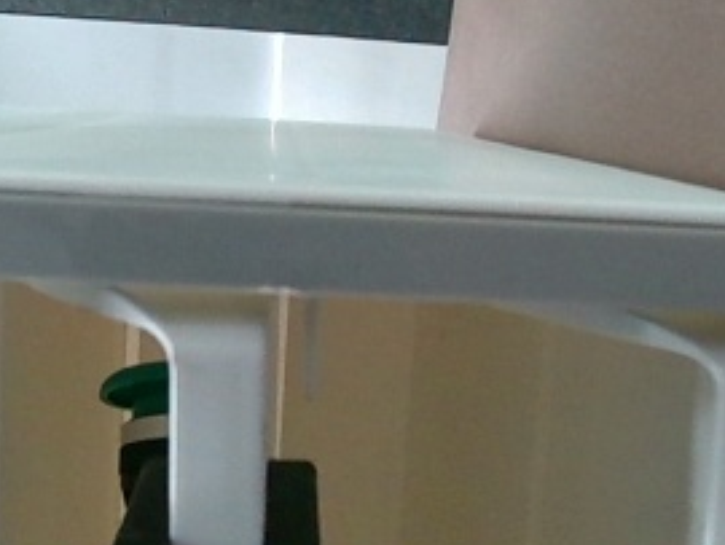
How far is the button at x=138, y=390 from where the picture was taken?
roughly 9.7 inches

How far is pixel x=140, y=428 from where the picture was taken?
roughly 9.7 inches

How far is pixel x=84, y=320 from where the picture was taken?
roughly 10.8 inches

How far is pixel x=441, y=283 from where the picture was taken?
roughly 5.0 inches

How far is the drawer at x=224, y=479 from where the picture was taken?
roughly 5.2 inches

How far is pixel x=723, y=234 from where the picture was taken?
roughly 5.1 inches

